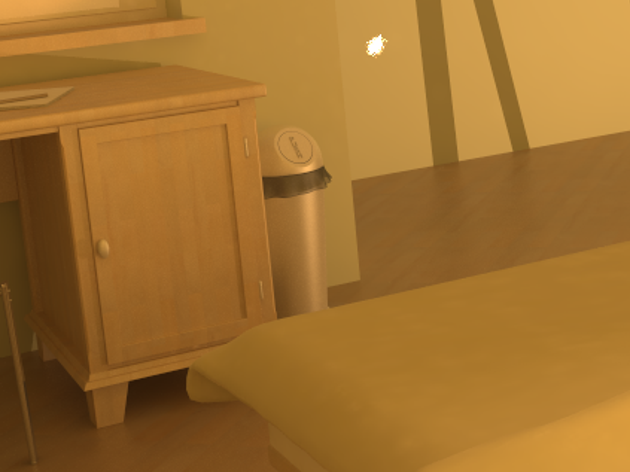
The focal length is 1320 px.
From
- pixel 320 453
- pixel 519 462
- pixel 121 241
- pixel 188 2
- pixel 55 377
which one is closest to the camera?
pixel 519 462

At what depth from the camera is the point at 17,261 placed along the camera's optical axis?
3.58 meters

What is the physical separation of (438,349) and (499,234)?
7.87 feet

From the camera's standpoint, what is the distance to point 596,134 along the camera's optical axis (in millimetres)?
5928

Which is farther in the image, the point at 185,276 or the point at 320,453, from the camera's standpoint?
the point at 185,276

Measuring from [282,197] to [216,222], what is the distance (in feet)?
1.62

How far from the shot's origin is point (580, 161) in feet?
17.8

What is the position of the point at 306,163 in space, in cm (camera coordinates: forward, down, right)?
(354, -20, -2)

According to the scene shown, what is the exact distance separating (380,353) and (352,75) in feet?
11.4

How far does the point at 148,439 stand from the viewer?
115 inches

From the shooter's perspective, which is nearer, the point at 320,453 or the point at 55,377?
the point at 320,453

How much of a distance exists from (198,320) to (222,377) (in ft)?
2.93

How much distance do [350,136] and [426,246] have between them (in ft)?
4.06

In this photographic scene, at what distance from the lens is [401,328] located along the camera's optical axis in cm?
213

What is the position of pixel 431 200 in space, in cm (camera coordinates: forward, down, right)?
(497, -14, 44)

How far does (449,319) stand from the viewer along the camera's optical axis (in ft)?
7.05

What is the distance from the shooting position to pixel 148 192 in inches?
117

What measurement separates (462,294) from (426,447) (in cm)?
64

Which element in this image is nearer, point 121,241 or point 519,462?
point 519,462

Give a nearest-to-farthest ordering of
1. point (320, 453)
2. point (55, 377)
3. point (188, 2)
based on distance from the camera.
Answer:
1. point (320, 453)
2. point (55, 377)
3. point (188, 2)

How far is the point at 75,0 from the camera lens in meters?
3.63

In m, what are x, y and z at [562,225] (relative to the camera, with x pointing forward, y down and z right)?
(4.40, -0.03, 0.83)

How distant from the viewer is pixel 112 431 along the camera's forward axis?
9.86ft
